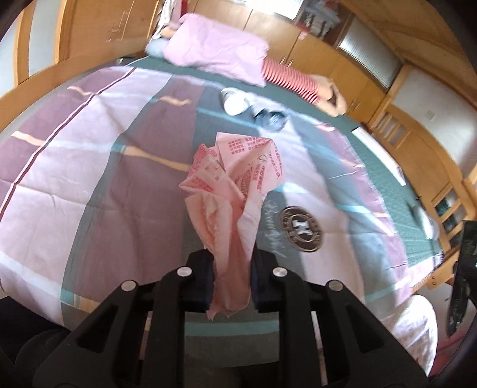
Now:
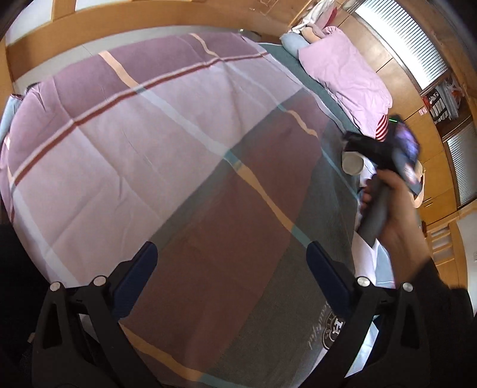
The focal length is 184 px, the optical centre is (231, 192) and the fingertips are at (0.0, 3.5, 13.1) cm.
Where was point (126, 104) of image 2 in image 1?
[41, 156]
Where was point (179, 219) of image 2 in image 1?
[94, 200]
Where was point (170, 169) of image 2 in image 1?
[80, 175]
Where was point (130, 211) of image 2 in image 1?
[64, 212]
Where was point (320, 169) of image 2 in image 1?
[201, 122]
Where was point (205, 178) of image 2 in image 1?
[105, 168]
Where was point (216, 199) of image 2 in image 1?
[114, 176]
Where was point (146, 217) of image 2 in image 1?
[74, 209]
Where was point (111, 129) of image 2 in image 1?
[37, 174]
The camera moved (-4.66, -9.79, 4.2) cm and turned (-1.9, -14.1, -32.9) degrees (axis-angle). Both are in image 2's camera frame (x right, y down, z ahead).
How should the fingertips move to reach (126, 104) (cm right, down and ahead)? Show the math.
In image 1: (41, 156)
Lens distortion: too large to triangulate
Estimated depth ≈ 17.8 cm
Right of the camera ≈ -12.7 cm
Down from the camera ≈ -10.6 cm
Offset = (right, down, depth) − fingertips = (-12.7, -10.6, 17.8) − (0.0, 3.5, 13.1) = (-12.7, -14.1, 4.7) cm
Is that point where the fingertips would close? no
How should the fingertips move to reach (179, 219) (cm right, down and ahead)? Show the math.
In image 1: (94, 200)
Lens distortion: too large to triangulate
Estimated depth ≈ 16.2 cm
Right of the camera ≈ -4.8 cm
Down from the camera ≈ 2.5 cm
Offset = (right, down, depth) − fingertips = (-4.8, 2.5, 16.2) − (0.0, 3.5, 13.1) = (-4.8, -1.0, 3.1) cm
Is that point where the fingertips would close? no
